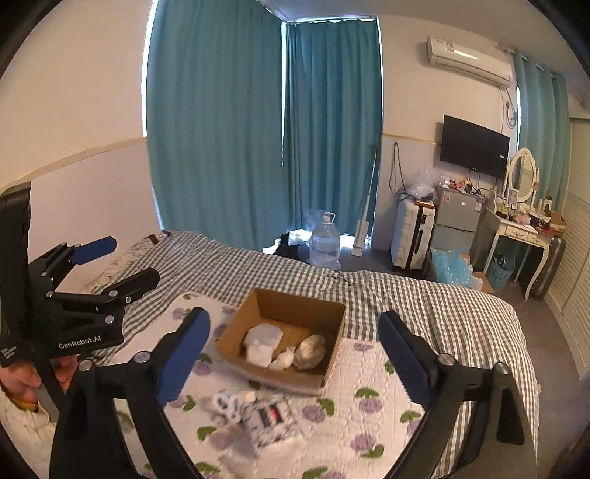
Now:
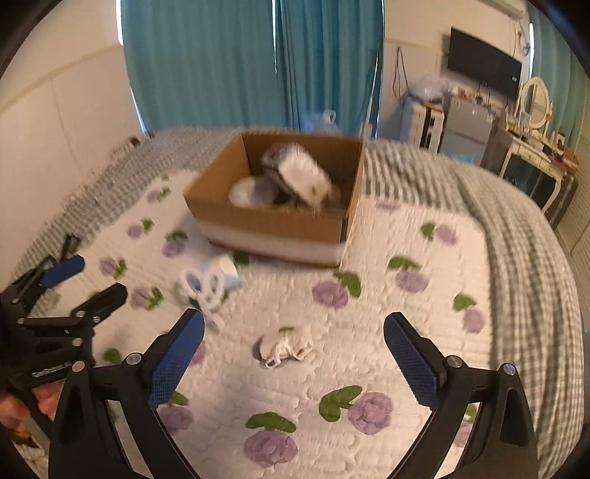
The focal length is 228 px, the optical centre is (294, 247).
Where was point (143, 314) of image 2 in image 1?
[179, 412]
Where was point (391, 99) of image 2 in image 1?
[387, 195]
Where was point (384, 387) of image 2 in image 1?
[342, 469]
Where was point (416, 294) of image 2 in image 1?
[372, 414]
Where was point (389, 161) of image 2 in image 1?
[370, 303]
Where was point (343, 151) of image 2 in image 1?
[331, 310]
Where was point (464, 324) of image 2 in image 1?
[407, 431]
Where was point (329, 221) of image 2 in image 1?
[313, 379]
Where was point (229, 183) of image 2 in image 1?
[246, 331]
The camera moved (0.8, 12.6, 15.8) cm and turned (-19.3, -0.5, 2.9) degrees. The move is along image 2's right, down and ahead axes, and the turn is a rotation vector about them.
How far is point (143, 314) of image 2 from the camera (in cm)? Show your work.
In image 1: (179, 412)
Lens distortion: too large to triangulate
Depth by eye ≈ 28.1 cm
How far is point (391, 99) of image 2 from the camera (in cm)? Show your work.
In image 1: (387, 195)
Lens distortion: too large to triangulate
Depth by eye ≈ 155.1 cm
